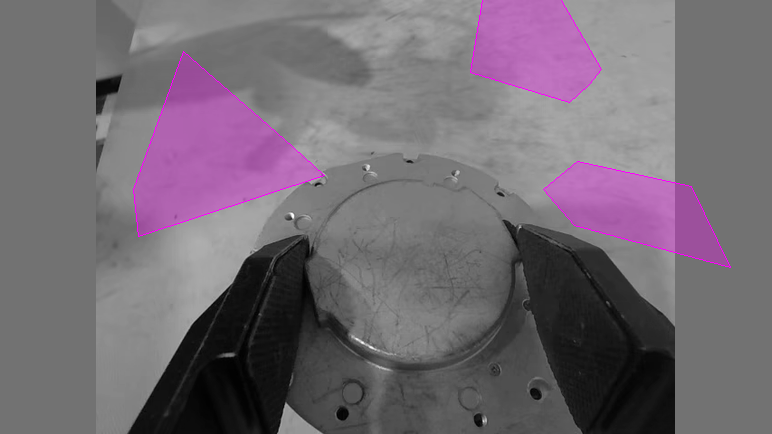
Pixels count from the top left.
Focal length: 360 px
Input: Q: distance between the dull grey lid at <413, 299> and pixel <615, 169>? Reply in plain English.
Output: Somewhere around 5.1 inches.
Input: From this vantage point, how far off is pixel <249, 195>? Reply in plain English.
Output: Maybe 6.8 inches.
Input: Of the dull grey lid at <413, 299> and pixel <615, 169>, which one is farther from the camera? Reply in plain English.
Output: Probably pixel <615, 169>.
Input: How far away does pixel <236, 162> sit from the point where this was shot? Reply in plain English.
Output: It's about 7.4 inches away.
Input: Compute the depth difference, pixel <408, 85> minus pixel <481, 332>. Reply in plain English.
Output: Pixel <408, 85> sits 4.9 inches further back.
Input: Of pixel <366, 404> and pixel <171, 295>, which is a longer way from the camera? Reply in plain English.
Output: Pixel <171, 295> is more distant.
